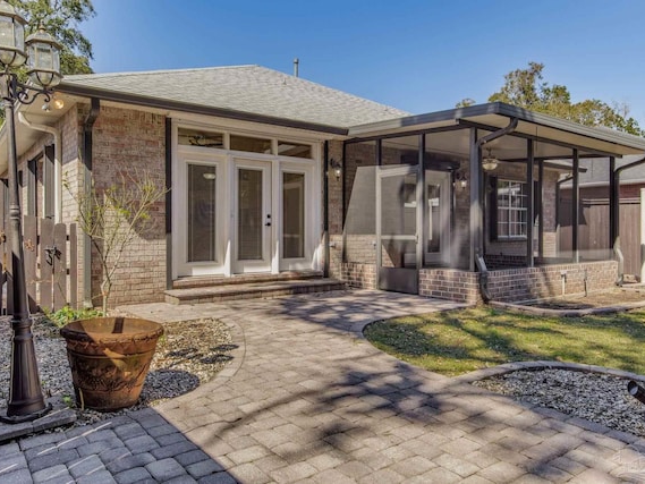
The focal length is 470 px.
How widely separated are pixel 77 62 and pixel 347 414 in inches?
936

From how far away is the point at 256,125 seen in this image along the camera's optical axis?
774 cm

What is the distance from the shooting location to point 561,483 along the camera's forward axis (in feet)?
7.60

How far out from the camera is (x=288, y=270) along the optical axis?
8849 mm

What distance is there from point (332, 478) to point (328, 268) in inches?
273

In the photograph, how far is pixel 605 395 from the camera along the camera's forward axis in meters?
3.60

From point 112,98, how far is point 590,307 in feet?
25.3

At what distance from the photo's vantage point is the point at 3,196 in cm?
990

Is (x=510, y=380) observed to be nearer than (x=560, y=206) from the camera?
Yes

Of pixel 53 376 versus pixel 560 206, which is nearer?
pixel 53 376

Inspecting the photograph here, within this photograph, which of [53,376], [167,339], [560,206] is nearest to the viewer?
[53,376]

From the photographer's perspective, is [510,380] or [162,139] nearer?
[510,380]

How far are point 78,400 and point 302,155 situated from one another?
258 inches

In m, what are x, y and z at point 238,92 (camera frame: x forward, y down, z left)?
(8.86, -2.80, 1.57)

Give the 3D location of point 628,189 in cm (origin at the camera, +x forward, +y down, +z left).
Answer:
(1629, -177, -1037)

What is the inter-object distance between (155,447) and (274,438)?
0.67 metres

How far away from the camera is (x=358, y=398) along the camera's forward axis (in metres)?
3.44

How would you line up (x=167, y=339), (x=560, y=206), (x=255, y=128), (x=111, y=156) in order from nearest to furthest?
(x=167, y=339)
(x=111, y=156)
(x=255, y=128)
(x=560, y=206)

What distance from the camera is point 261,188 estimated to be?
332 inches

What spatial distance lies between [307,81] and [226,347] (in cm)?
938

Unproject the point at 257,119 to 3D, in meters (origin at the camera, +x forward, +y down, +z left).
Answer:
(7.44, -1.92, 1.02)

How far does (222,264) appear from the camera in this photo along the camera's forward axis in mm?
7978

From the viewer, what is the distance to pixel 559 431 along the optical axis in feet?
9.55
